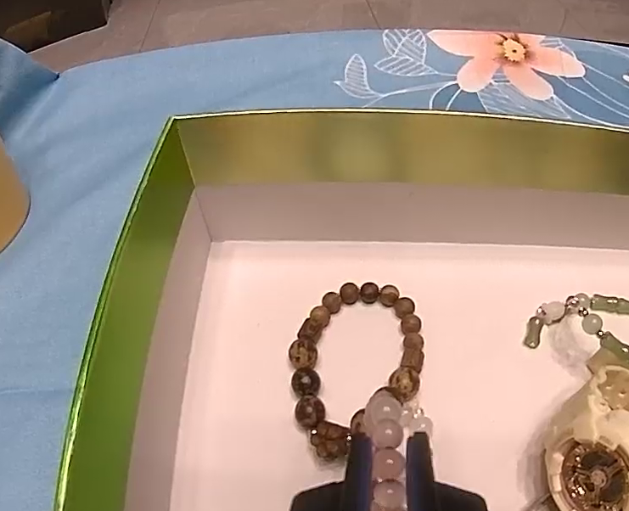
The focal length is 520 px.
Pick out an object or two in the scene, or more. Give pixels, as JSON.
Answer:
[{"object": "brown bead bracelet", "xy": [356, 363]}]

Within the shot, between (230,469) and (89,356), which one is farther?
(230,469)

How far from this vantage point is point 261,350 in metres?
0.203

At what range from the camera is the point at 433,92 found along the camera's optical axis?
308mm

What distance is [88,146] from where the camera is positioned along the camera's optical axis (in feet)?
0.974

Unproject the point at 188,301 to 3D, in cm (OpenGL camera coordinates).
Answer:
(-5.1, -1.7, -20.3)

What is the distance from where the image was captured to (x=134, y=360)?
15.1 cm

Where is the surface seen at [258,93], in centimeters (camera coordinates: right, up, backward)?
(-3.6, 10.0, -31.1)

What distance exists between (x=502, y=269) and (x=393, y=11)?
4.240 feet

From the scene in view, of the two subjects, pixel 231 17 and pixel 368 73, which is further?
pixel 231 17

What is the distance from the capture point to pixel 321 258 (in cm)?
22.7

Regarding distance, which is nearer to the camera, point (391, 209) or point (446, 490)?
point (446, 490)

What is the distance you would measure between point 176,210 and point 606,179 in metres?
0.169

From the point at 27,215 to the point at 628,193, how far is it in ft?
0.998

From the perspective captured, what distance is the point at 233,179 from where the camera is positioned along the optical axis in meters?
0.205

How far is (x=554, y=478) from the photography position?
0.473 ft

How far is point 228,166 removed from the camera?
0.653 ft

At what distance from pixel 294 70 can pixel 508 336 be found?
0.715 feet
